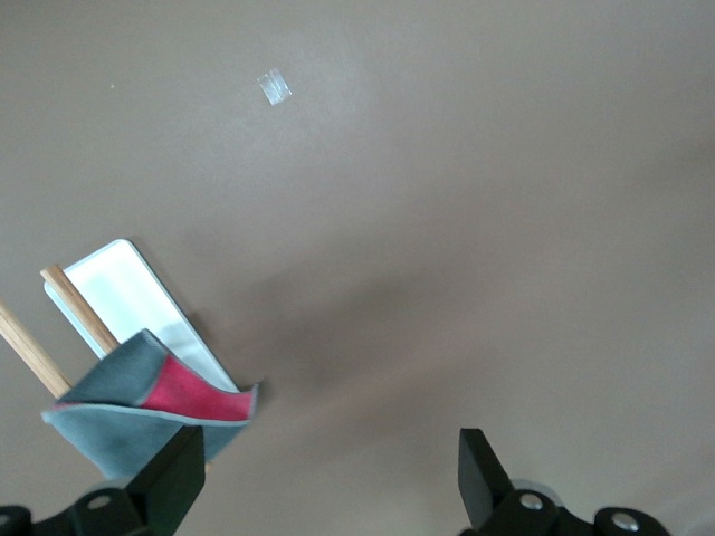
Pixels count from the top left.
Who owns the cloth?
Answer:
The photo doesn't show who owns the cloth, so I can't tell.
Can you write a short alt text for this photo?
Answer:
A folded cloth, wooden sticks and a white rounded panel sit beside a black gripper on a plain greyish-brown surface.
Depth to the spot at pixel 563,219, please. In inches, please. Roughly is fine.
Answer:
roughly 20 inches
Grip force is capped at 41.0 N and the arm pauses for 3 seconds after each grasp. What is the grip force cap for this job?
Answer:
The grip force is capped at 41.0 N.
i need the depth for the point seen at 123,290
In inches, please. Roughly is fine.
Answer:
roughly 19 inches
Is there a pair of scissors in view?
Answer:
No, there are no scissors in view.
